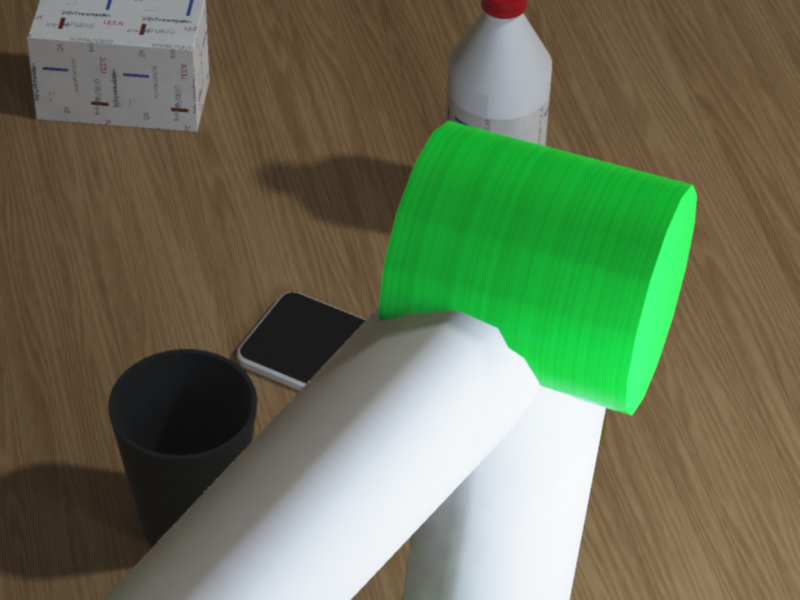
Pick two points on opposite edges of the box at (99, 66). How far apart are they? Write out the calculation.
True size ≈ 12.9 cm
Opposite edges: (31, 66), (208, 66)
Size in the image = 208 − 31 = 177 px
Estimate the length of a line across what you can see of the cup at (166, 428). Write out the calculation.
True size ≈ 9.1 cm
Opposite edges: (126, 472), (231, 361)
Size in the image = √((231 − 126)² + (472 − 361)²) = 153 px
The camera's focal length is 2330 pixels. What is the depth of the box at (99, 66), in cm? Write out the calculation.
Distance = focal length × true size / size in the image = 2330 × 12.9 / 177 = 169.8 cm
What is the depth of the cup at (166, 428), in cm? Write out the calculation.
Distance = focal length × true size / size in the image = 2330 × 9.1 / 153 = 138.6 cm
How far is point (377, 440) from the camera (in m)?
1.003
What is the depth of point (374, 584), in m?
1.419
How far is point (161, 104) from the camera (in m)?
1.691
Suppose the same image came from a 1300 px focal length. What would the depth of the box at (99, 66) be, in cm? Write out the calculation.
Distance = focal length × true size / size in the image = 1300 × 12.9 / 177 = 94.7 cm
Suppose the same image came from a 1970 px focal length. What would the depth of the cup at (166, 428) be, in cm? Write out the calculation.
Distance = focal length × true size / size in the image = 1970 × 9.1 / 153 = 117.2 cm
